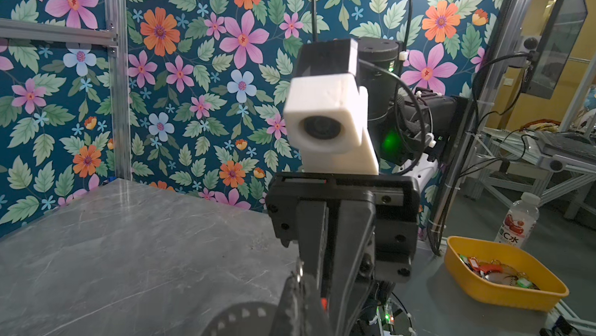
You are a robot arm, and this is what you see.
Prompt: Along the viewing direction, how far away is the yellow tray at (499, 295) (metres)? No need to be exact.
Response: 0.57m

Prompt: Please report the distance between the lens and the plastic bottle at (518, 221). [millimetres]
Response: 734mm

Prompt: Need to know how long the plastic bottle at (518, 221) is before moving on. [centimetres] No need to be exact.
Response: 15cm

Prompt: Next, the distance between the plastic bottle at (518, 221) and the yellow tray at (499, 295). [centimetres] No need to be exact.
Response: 27cm

